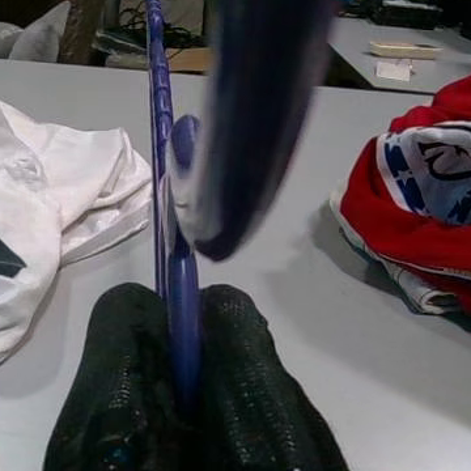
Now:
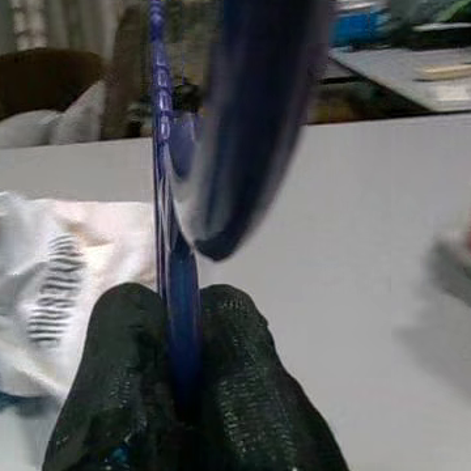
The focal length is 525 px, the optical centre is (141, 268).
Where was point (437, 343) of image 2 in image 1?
[294, 287]
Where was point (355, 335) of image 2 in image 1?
[227, 272]
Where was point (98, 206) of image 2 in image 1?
[21, 123]
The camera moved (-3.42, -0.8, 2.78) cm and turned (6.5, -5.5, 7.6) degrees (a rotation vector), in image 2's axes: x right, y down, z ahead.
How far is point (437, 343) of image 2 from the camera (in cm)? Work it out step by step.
Same point in image 1: (294, 287)
Lens distortion: small
With the camera's turn undone = (294, 287) rotated by (-6.5, 5.5, -7.6) degrees = (357, 324)
Disparity in x = 357 - 437 = -80 px
Pixels from centre = 357 - 141 = 216 px
Depth = (focal length · move right - pixels from centre · move ahead) / disparity = (525 · (-3.42) - 216 · 2.78) / (-80) = (-1795.5 - 600.48) / (-80) = -2395.98 / (-80) = 29.9 cm
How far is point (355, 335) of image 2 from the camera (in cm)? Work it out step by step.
Same point in image 1: (227, 272)
Lens distortion: small
With the camera's turn undone = (227, 272) rotated by (-6.5, 5.5, -7.6) degrees = (284, 317)
Disparity in x = 284 - 355 = -71 px
Pixels from centre = 284 - 141 = 143 px
Depth = (focal length · move right - pixels from centre · move ahead) / disparity = (525 · (-3.42) - 143 · 2.78) / (-71) = (-1795.5 - 397.54) / (-71) = -2193.04 / (-71) = 30.9 cm
